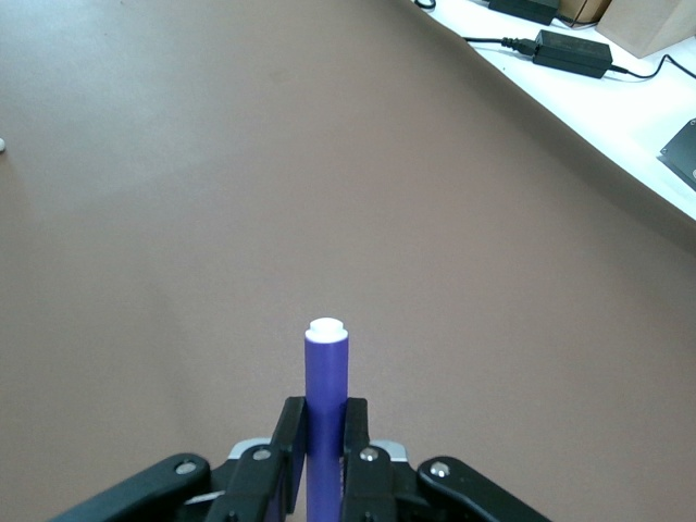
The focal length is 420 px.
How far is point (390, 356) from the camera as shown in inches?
13.35

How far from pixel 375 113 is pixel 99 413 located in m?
0.405

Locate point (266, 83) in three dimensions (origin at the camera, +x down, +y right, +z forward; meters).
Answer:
(-0.220, -0.102, 0.505)

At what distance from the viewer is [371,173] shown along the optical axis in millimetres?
444

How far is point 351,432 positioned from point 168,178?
1.171 ft

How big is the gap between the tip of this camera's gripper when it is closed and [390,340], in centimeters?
18.7

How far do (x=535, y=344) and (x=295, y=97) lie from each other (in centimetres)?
37.4

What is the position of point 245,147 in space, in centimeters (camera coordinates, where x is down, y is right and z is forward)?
(-12.5, -11.2, 44.3)

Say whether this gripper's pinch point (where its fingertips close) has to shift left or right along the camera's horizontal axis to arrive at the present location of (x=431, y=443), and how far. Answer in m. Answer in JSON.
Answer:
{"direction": "right", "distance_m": 0.069}

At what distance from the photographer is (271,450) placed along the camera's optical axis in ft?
0.393

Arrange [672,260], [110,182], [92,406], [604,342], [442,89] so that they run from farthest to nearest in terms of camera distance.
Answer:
1. [442,89]
2. [672,260]
3. [110,182]
4. [604,342]
5. [92,406]

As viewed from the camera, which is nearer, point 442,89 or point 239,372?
point 239,372

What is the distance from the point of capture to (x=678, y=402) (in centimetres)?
34.5

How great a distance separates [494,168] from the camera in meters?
0.470

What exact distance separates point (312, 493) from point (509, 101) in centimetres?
53.1

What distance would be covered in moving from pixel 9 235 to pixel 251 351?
0.236 m

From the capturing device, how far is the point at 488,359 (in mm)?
347

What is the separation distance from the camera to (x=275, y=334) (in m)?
0.338

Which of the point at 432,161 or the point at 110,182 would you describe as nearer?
the point at 110,182

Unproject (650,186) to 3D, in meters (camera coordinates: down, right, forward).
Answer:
(-0.094, 0.355, 0.494)

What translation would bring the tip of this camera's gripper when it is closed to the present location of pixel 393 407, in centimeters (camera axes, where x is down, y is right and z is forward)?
(4.5, 4.2, 15.3)

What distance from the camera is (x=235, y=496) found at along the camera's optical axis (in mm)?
94

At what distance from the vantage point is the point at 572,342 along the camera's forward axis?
0.364m

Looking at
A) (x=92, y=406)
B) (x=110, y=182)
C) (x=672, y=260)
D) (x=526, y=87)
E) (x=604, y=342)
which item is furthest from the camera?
(x=526, y=87)

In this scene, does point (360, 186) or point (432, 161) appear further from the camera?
point (432, 161)

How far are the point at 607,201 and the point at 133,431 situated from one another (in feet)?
1.649

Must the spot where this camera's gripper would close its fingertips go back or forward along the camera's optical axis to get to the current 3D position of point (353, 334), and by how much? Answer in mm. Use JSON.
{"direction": "forward", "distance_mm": 181}
